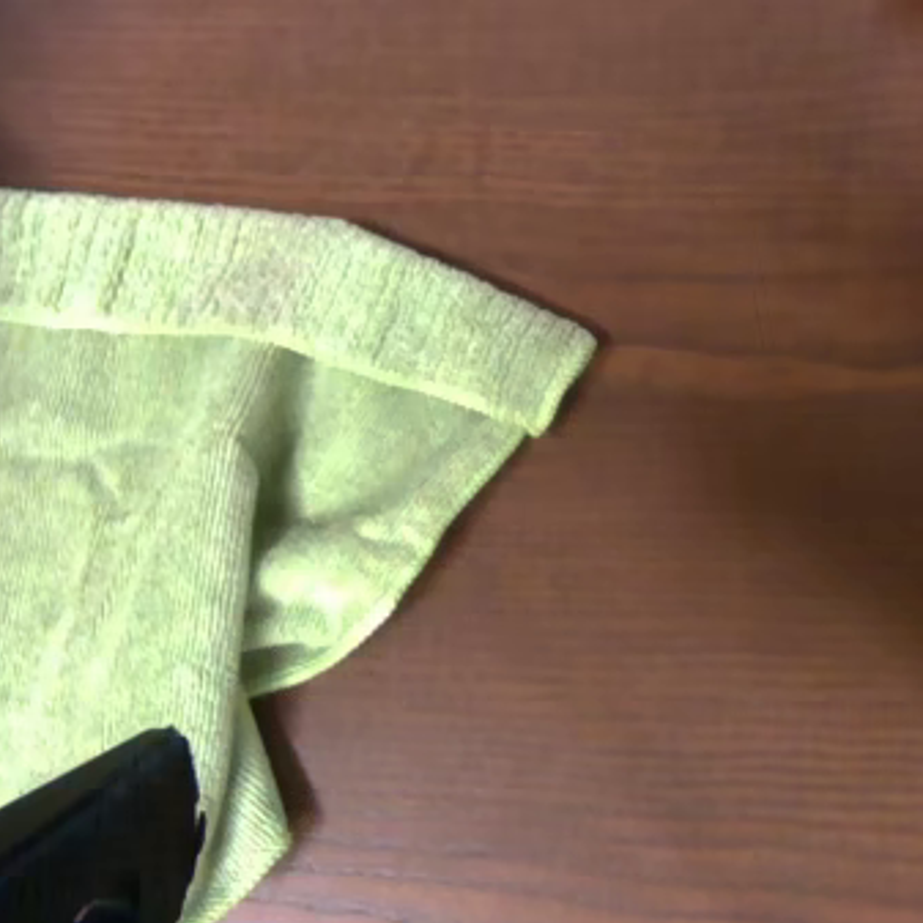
**Question:** With 12 o'clock as straight ahead, which is closer to the direction of the green cloth located at column 143, row 434 for a viewer at the camera looking where it looks: 3 o'clock or 9 o'clock? Answer in JSON.
**Answer:** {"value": "9 o'clock"}

**Question:** From which side should air be blown at the green cloth located at column 143, row 434 to move it away from the photo's middle, left or right? Answer in JSON.
**Answer:** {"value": "right"}

